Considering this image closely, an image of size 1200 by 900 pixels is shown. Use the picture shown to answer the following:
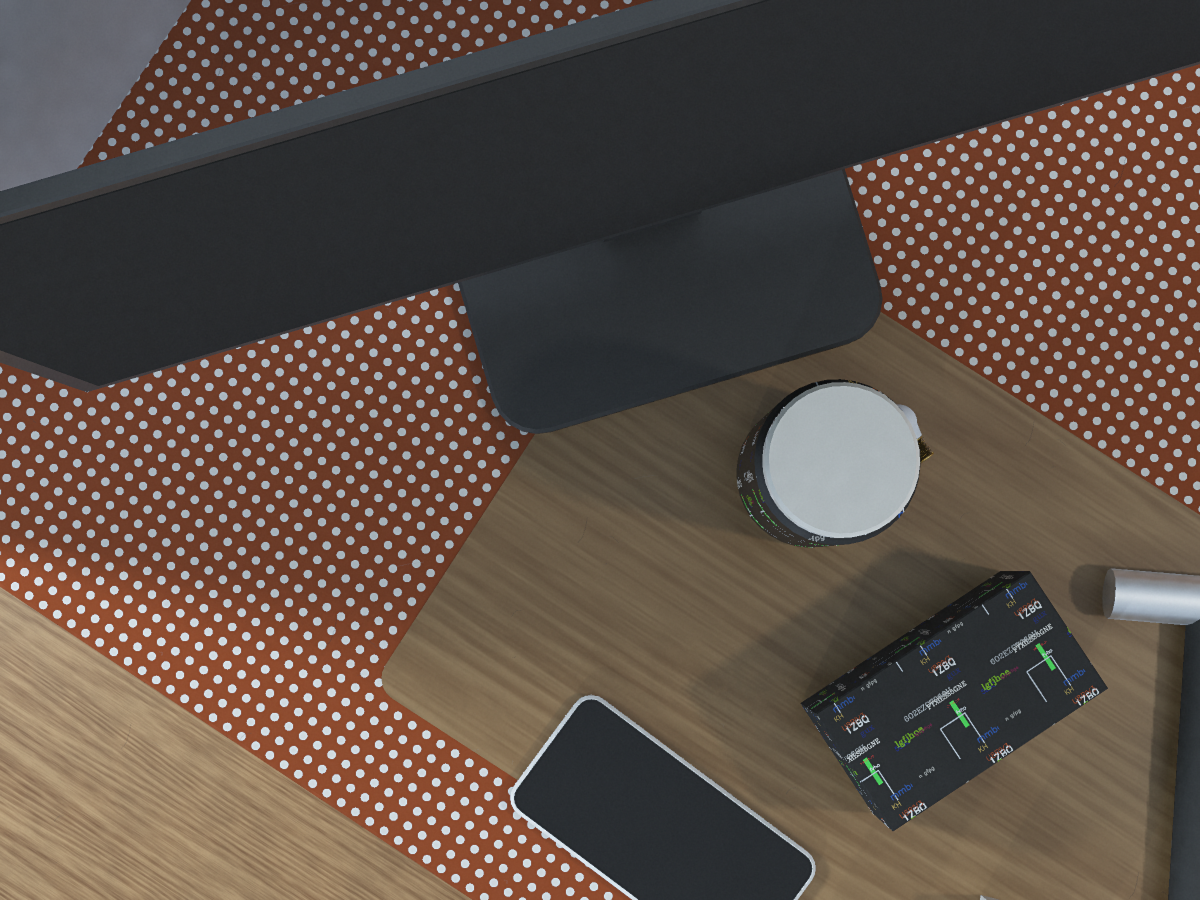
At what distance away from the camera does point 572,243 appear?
967mm

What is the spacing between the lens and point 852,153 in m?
0.948

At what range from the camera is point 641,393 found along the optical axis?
1.048 m

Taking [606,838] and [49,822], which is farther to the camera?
[49,822]

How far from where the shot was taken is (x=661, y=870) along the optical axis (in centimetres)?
103.5

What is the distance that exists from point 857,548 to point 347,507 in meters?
0.278

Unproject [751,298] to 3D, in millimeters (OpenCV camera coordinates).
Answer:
(82, -82, 1052)

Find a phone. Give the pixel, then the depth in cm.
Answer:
(652, 816), 103.6 cm

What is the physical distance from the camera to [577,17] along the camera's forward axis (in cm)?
107.2

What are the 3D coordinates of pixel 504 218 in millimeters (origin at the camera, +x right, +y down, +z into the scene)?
(-42, -102, 851)

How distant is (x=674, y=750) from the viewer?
3.434 ft

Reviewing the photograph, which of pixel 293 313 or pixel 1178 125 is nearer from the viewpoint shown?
pixel 293 313

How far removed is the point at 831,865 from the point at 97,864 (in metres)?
0.960

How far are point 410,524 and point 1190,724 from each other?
1.410 ft

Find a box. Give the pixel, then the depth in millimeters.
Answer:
(953,696), 975 millimeters

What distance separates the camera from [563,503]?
41.53 inches

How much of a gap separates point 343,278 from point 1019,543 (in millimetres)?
407

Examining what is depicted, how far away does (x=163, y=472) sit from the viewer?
105.6 centimetres

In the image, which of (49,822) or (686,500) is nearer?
(686,500)
